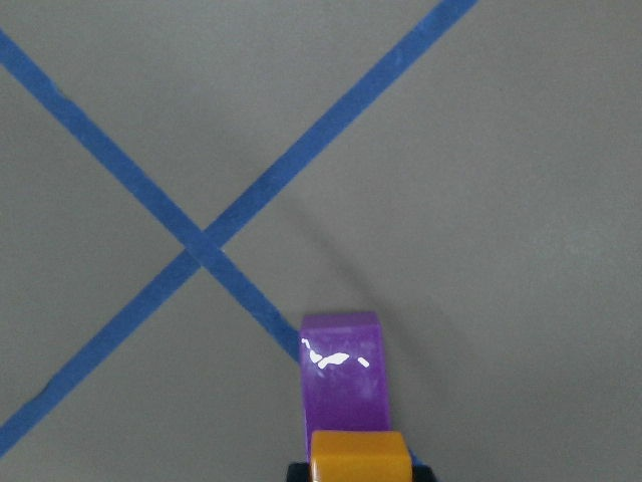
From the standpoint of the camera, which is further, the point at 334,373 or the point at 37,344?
the point at 37,344

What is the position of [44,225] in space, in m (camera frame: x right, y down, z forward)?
(-0.115, -0.006, 0.192)

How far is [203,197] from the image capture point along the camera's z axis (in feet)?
0.620

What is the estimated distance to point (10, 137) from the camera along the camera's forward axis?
18.9 centimetres

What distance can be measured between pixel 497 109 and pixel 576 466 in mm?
152

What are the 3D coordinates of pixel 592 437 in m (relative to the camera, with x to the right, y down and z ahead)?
(0.113, 0.083, 0.194)

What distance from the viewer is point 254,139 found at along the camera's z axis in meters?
0.186

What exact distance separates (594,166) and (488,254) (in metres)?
0.054

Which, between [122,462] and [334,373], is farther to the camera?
[122,462]

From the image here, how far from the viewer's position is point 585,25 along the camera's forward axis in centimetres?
17.9

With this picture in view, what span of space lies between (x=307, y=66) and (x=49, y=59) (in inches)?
4.09

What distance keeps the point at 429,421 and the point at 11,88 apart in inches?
8.65

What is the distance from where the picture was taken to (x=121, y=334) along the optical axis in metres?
0.195

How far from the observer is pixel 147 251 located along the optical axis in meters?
0.192

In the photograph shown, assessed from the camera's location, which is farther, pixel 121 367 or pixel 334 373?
pixel 121 367

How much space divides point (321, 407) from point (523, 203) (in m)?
0.112

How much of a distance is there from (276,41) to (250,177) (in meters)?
0.054

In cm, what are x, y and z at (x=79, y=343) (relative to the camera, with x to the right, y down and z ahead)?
(-10.3, 4.4, 19.6)

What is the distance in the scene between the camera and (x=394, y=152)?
185 millimetres

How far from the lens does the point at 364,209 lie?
188 mm

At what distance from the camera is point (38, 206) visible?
0.628ft
